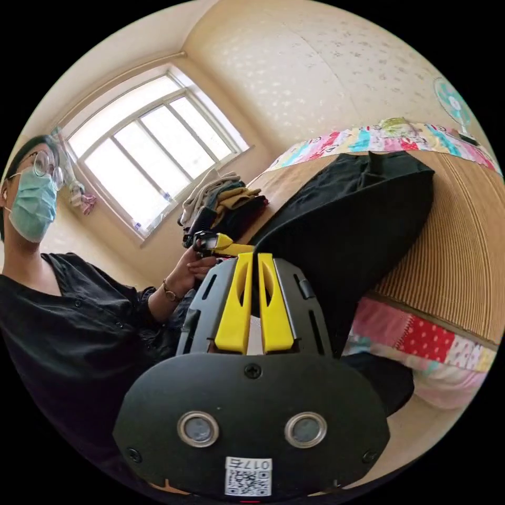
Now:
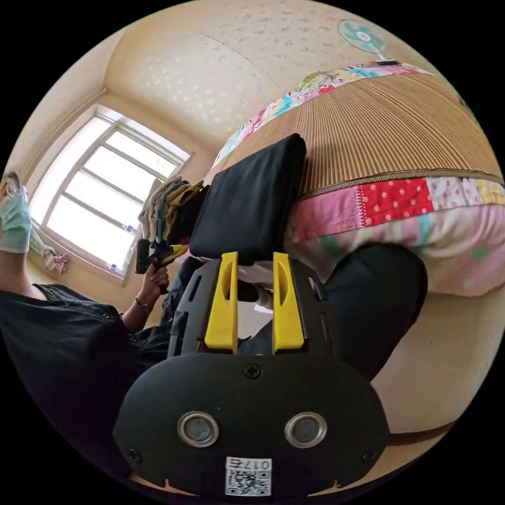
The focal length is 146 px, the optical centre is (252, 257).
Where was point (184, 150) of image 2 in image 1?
[245, 140]
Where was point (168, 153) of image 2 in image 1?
[228, 137]
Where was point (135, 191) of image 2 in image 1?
[184, 161]
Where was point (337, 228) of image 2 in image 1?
[380, 338]
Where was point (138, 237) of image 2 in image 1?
[171, 207]
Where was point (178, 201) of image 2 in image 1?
[231, 204]
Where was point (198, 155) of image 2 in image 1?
[257, 150]
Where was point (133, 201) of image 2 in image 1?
[179, 171]
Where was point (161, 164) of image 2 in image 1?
[215, 143]
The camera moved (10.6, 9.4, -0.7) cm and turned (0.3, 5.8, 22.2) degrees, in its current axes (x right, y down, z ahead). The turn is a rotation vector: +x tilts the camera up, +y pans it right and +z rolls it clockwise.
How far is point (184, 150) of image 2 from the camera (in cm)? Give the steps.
Same point in image 1: (245, 140)
Lens distortion: too large to triangulate
Depth ~ 164.2 cm
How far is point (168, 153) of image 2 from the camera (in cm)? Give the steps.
Same point in image 1: (228, 137)
Lens distortion: too large to triangulate
Depth ~ 163.0 cm
